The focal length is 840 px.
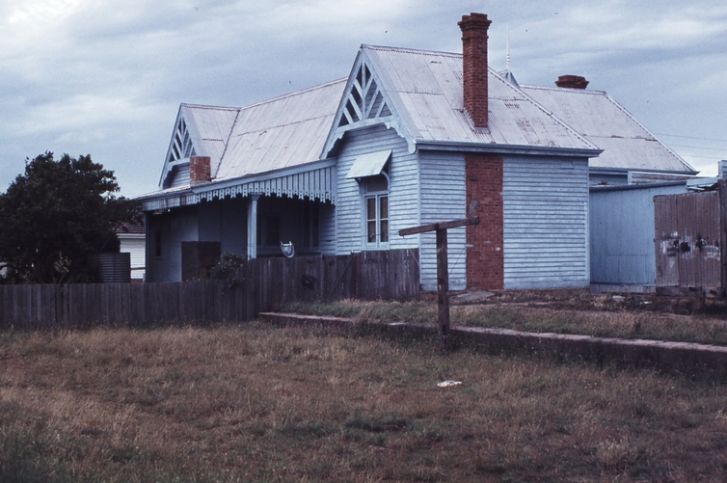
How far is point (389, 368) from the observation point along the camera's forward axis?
11.9m

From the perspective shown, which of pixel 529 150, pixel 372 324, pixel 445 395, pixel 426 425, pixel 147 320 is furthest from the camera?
pixel 529 150

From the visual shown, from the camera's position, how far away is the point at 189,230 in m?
26.3

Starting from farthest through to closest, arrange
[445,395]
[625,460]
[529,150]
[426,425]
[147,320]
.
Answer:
1. [529,150]
2. [147,320]
3. [445,395]
4. [426,425]
5. [625,460]

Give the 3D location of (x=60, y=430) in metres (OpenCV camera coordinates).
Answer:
(-2.83, 1.76, 7.80)

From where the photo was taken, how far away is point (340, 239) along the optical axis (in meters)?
24.1

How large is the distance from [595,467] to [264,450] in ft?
9.41

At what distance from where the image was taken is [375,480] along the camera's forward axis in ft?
21.5

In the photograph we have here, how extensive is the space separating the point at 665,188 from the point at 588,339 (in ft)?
42.4

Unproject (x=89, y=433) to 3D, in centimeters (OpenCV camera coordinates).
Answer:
(-260, 182, 795)

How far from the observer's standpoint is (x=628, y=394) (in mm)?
9184

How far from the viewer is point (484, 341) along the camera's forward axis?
12986 mm

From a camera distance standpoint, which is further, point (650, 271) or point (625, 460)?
point (650, 271)

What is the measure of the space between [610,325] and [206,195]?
43.0 ft

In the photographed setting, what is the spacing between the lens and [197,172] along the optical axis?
27460mm

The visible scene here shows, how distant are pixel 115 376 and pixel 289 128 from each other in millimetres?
18497

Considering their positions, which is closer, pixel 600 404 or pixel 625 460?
pixel 625 460

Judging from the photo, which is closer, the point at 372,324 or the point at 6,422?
the point at 6,422

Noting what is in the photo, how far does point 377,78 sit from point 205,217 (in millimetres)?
7291

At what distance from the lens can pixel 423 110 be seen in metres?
21.8

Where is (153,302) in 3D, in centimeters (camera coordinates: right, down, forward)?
(-470, 136, 1878)

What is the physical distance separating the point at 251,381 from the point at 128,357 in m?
3.00

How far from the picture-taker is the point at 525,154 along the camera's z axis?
22.2 metres
